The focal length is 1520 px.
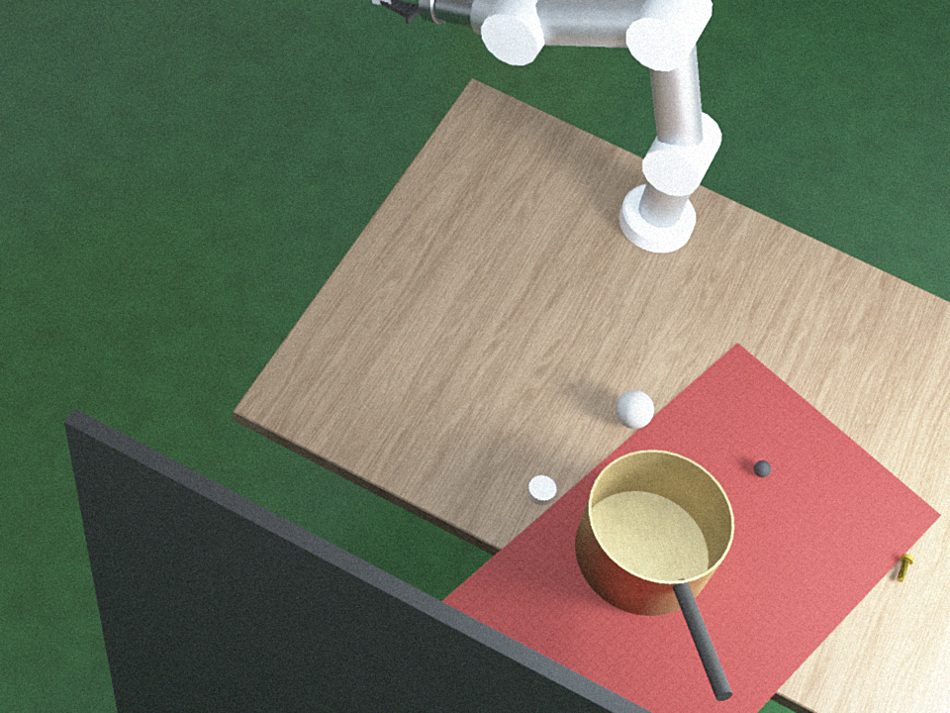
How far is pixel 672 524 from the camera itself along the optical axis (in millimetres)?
2167

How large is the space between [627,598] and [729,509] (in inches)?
7.24

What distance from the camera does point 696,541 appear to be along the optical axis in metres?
2.16

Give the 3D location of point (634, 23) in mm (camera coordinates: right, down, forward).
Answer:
(221, -461, 2101)

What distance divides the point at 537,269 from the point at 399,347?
0.27 meters

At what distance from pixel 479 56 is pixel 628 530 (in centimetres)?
174.1

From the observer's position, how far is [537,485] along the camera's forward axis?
215.9 cm

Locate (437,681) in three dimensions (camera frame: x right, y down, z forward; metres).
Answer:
(-0.041, 0.363, 1.696)

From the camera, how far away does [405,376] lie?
224.7 cm

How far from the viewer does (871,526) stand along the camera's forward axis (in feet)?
7.26

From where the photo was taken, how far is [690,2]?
2109 millimetres

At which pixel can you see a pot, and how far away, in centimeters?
[657, 541], 215.0 centimeters

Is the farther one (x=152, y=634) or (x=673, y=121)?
(x=673, y=121)

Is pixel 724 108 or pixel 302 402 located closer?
pixel 302 402

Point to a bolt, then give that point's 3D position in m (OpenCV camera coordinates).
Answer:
(904, 565), at (0.614, 0.299, 2.170)

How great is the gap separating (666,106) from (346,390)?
0.62 metres

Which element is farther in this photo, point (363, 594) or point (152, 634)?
point (152, 634)

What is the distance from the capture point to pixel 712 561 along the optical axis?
2.12 m

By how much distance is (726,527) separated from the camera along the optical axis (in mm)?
2074
